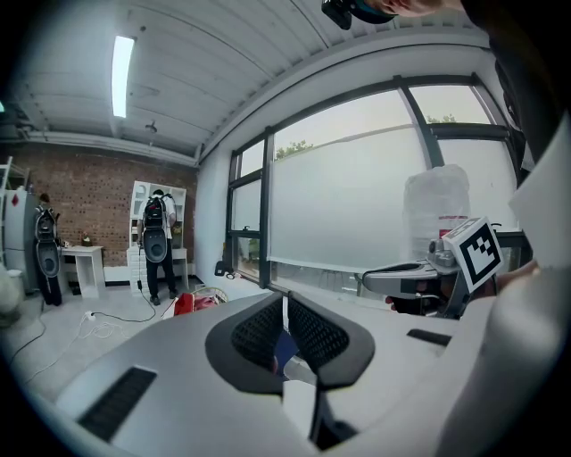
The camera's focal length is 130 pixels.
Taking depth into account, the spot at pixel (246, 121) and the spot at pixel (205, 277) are 2.83 meters apart.
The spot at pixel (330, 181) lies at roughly 1.33 meters from the camera.
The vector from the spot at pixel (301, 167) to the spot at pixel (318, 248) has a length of 0.98 meters.
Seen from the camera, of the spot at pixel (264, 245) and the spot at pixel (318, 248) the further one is the spot at pixel (264, 245).
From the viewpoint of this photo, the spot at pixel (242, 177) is 2.17 meters away.
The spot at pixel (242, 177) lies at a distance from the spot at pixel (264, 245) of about 1.25 meters.
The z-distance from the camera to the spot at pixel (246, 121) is 1.75 meters.
